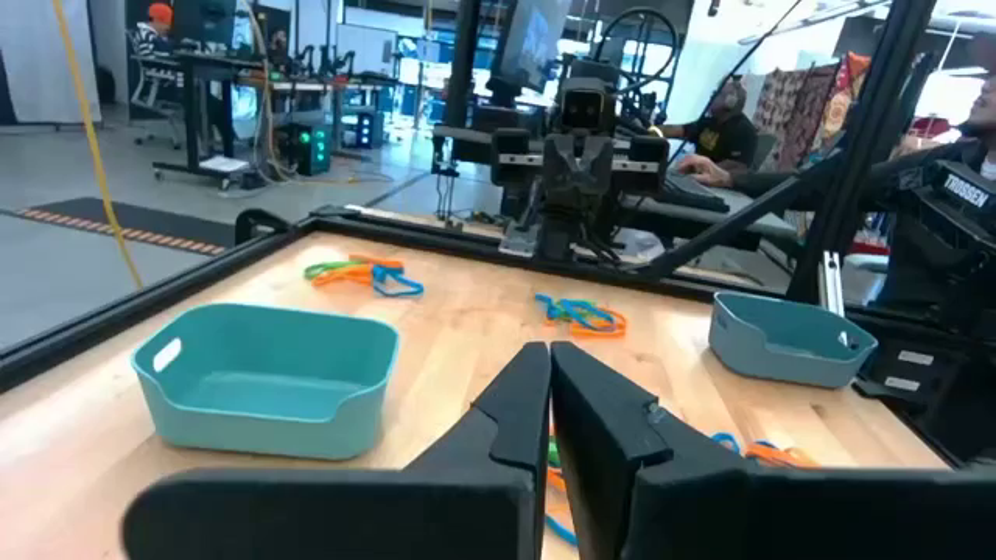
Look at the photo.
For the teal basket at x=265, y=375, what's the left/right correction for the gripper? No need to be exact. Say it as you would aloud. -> left by nineteen centimetres
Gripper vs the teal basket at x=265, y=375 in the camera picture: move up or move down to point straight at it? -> down
